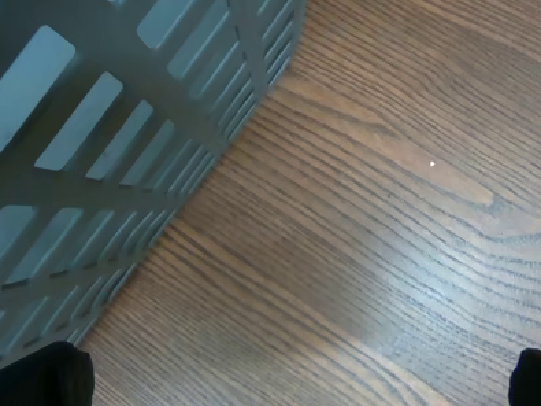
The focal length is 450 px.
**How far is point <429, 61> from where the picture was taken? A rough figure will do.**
28 centimetres

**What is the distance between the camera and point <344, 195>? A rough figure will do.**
28 centimetres

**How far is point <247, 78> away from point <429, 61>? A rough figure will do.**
13 centimetres

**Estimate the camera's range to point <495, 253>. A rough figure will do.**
27 centimetres

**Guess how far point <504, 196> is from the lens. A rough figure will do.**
27 centimetres

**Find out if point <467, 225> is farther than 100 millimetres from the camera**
yes

